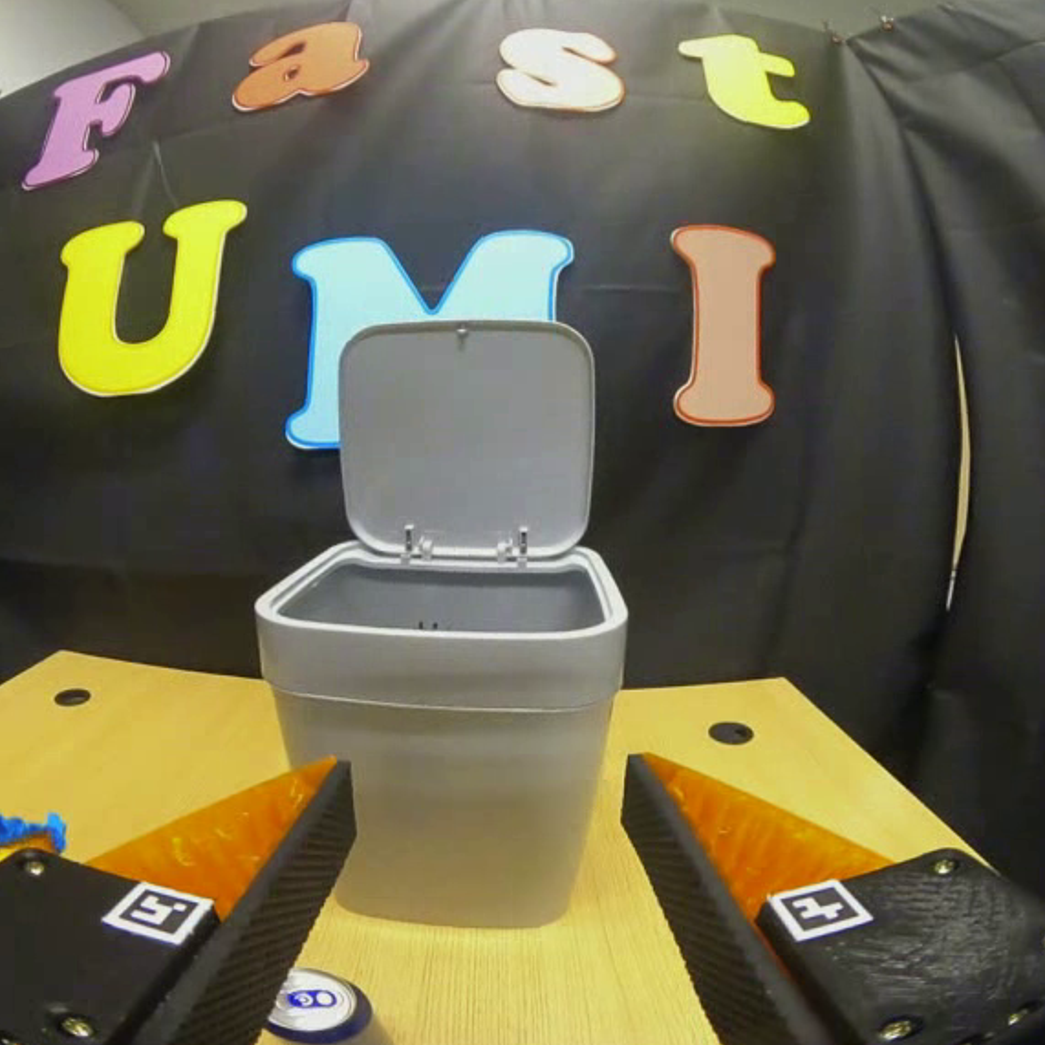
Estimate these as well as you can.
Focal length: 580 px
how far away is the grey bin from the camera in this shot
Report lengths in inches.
18.0
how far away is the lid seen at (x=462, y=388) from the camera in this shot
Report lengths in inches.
16.3
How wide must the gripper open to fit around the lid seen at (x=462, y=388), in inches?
7.4
